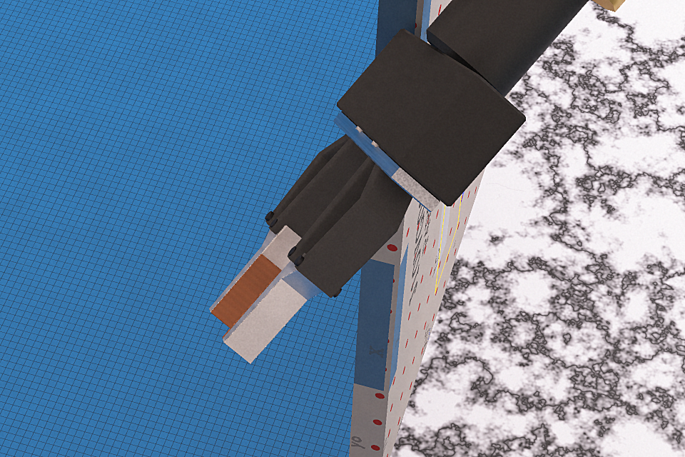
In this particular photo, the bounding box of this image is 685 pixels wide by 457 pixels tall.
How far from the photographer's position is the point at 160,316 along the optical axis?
235.6cm

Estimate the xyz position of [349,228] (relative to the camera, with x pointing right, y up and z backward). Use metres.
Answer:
(0.003, 0.000, -0.784)

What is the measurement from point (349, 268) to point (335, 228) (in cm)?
1.7

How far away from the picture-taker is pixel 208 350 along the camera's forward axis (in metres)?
2.329

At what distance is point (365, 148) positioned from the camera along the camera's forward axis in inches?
32.34

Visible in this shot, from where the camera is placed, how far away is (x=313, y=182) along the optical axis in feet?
2.789

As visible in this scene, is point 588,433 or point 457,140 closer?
point 457,140

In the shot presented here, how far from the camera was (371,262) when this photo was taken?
103.2 centimetres

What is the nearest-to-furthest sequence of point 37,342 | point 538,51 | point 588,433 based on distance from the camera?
point 538,51 → point 588,433 → point 37,342

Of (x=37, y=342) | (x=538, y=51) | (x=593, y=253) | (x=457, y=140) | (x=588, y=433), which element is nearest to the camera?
(x=457, y=140)

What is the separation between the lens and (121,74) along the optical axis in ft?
8.493

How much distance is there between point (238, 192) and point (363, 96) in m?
1.616

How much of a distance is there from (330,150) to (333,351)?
4.844 ft

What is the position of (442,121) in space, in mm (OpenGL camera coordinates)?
(37, 40, -760)

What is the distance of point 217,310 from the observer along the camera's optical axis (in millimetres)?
853

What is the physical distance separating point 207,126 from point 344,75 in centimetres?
19.4

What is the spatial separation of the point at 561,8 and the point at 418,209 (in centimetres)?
25.0

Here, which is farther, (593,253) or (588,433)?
(593,253)

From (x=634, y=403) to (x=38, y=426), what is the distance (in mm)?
1149

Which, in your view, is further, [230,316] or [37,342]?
[37,342]

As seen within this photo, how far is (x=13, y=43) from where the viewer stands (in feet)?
8.584

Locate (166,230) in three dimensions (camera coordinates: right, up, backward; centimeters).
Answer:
(-21.0, -0.2, -243.5)

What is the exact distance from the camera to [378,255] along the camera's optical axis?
102.6cm
